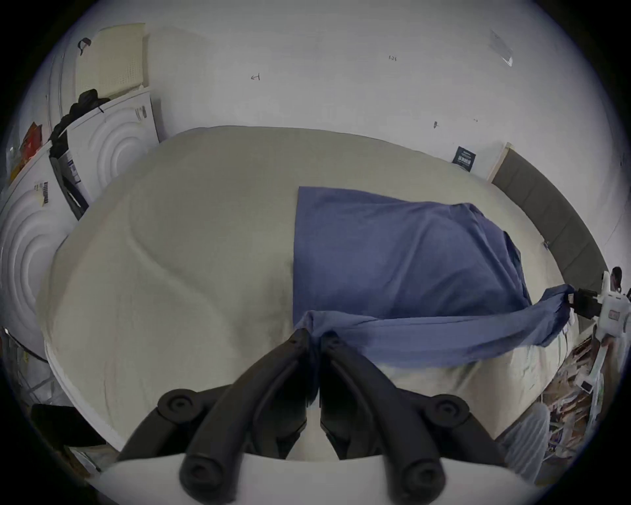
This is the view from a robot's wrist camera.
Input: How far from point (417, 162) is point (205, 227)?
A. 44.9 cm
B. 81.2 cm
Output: B
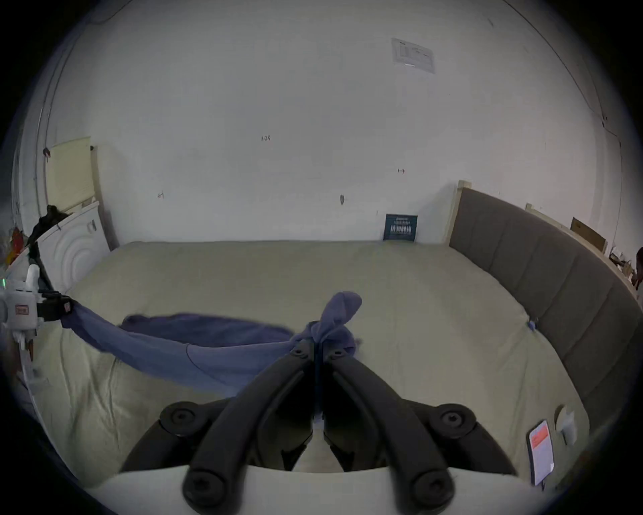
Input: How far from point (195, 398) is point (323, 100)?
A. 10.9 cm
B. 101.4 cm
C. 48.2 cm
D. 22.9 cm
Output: B
